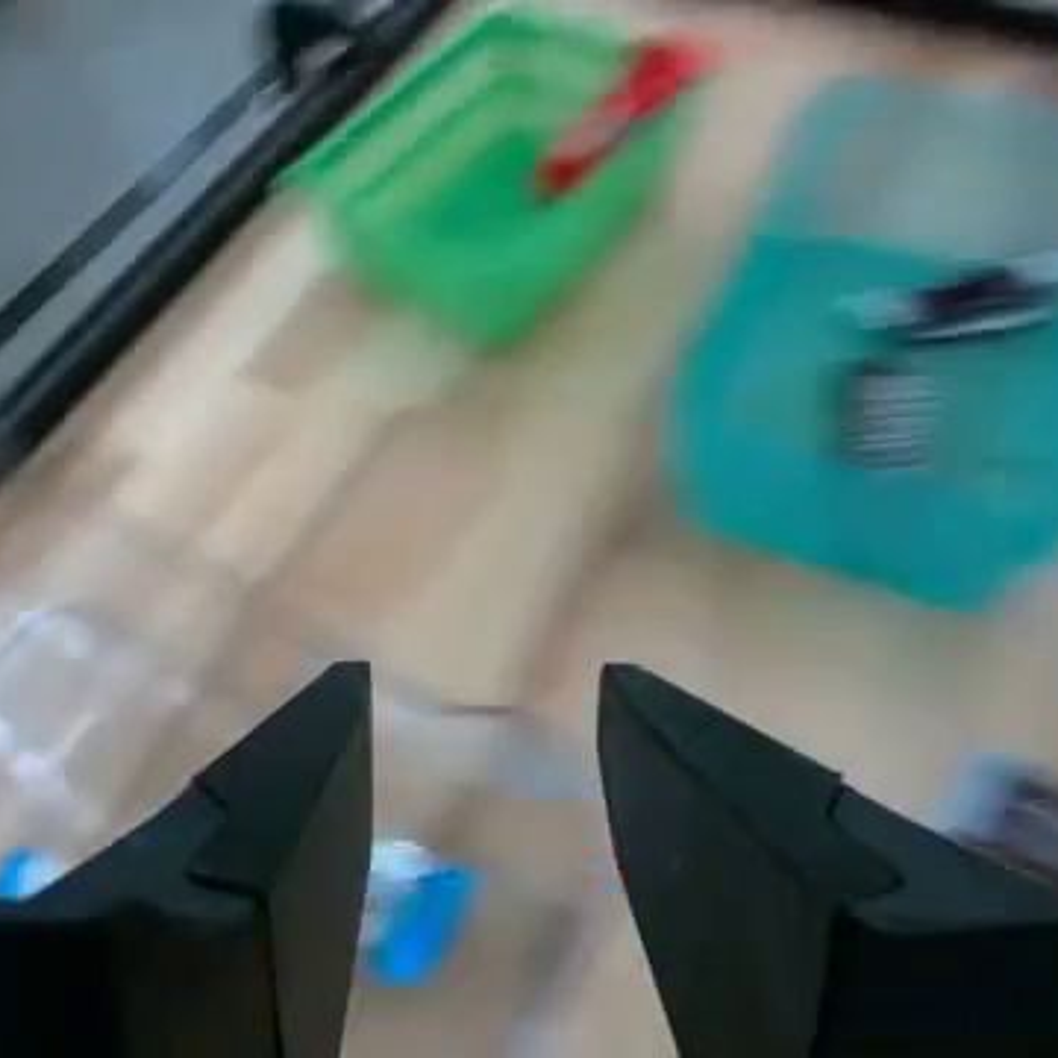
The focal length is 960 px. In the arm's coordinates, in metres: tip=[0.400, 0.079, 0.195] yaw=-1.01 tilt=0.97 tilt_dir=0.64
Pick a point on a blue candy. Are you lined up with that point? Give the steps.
Blue candy: at (409, 900)
Going straight down, the gripper lands at: (519, 1004)
Error right in the picture ≈ -0.028 m
Error up in the picture ≈ 0.023 m
Picture right, in the arm's axes = (cos(yaw), sin(yaw)) = (cos(-1.01), sin(-1.01)) = (0.532, -0.847)
Picture up, in the arm's axes = (-sin(yaw), cos(yaw)) = (0.847, 0.532)
Move = error right × picture right + error up × picture up = -0.028 × (0.532, -0.847) + 0.023 × (0.847, 0.532) = (0.005, 0.036) m
New position = tip + move = (0.400, 0.079) + (0.005, 0.036) = (0.405, 0.115) m
Length of the move = √(0.005² + 0.036²) = 0.036 m
Lined up (within 0.02 m)? 0.036 ≥ 0.02, so no
